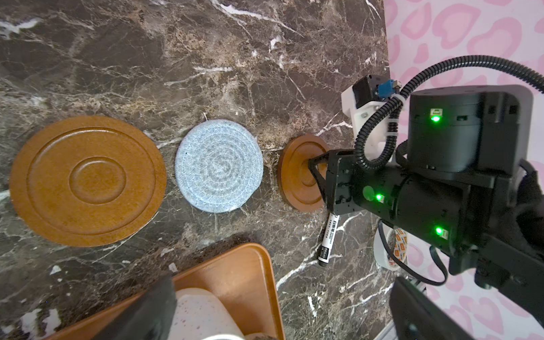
The spot at pixel [542, 225] vs the spot at pixel [452, 219]: is the first one farther from the camera? (yes/no)

No

Estimate the real-world distance between the spot at pixel [281, 184] and the spot at pixel [537, 289]. Answer in centimeters.

Taking depth into account, the spot at pixel [281, 184] and the spot at pixel [537, 289] are 24.1 centimeters apart.

Say whether the spot at pixel [281, 184] is located less than 22 centimeters from the camera that shot this. (yes/no)

No

Estimate how far the spot at pixel [452, 219] lies from the spot at pixel [365, 235] in the physical scene. Answer in centimeters.

The real-world distance between the spot at pixel [365, 235] and the spot at pixel [452, 219] is approximately 29.3 centimeters.

